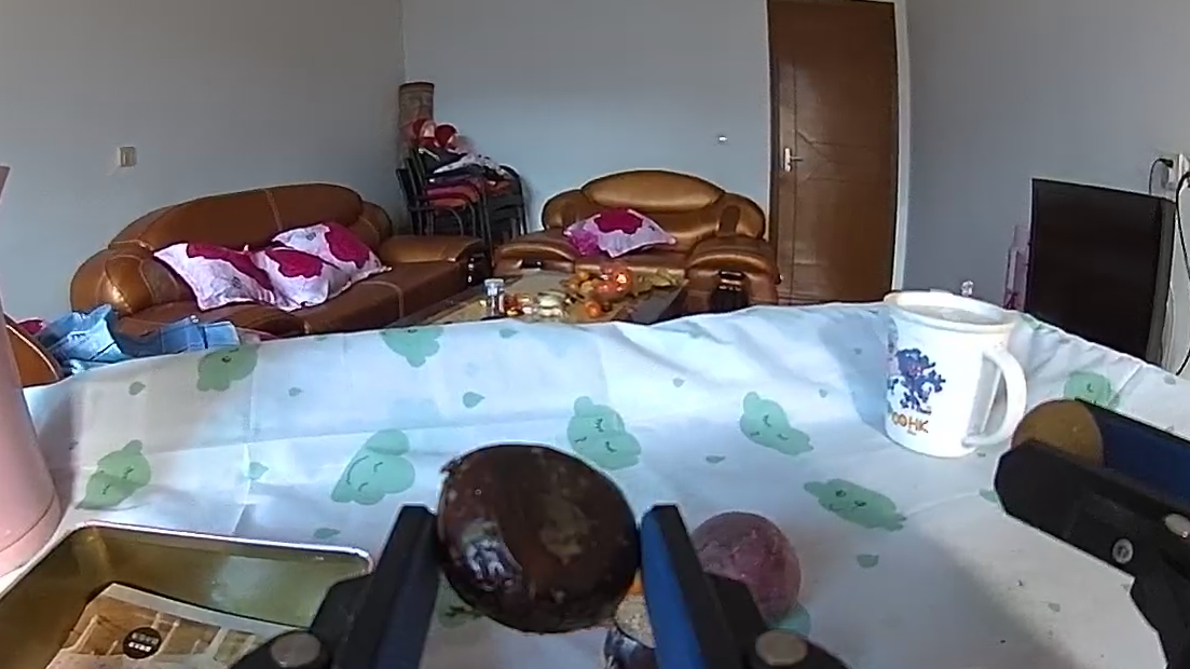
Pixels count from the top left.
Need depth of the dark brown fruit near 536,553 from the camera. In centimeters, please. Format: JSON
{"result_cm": 10.7}
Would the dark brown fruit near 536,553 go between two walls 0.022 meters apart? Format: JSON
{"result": false}
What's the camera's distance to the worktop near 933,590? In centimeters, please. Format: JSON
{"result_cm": 25.1}
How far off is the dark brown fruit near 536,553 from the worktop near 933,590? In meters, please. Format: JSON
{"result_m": 0.244}
